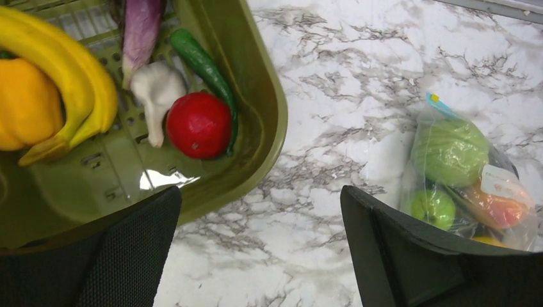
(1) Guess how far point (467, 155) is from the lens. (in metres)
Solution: Roughly 0.367 meters
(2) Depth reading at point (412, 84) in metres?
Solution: Roughly 0.451 meters
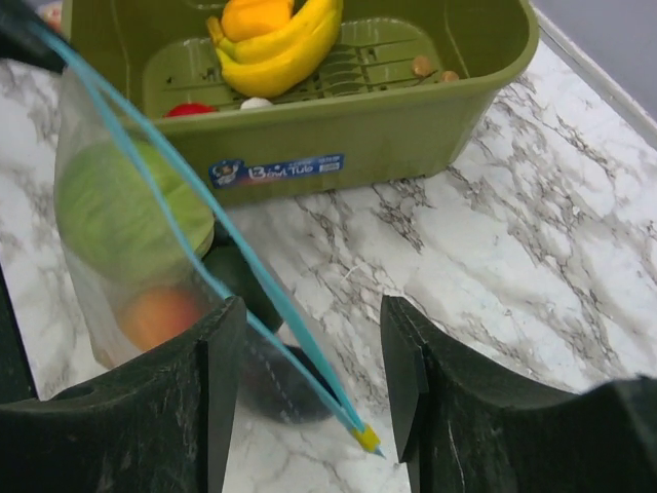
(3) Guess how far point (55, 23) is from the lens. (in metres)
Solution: Roughly 0.596 meters
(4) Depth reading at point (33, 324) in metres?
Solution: Roughly 0.420 meters
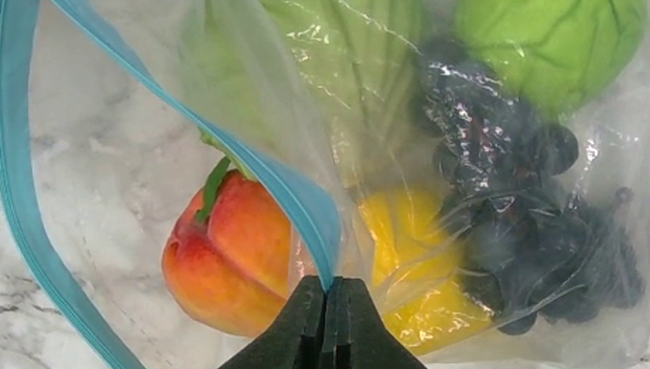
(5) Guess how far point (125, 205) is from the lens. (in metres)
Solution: Roughly 0.327 meters
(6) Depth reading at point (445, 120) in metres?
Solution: Roughly 0.215 meters
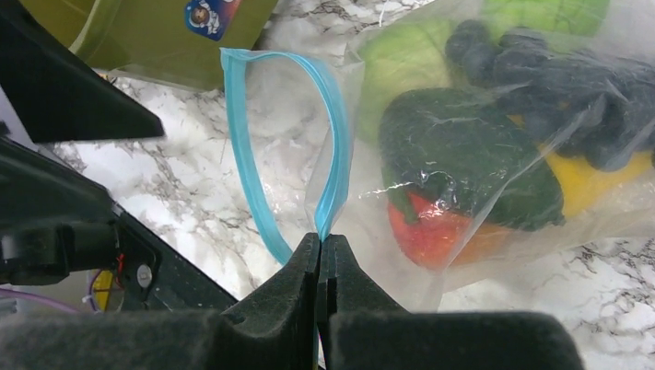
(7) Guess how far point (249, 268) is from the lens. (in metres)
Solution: Roughly 0.416 meters
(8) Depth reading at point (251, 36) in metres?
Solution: Roughly 0.381 meters
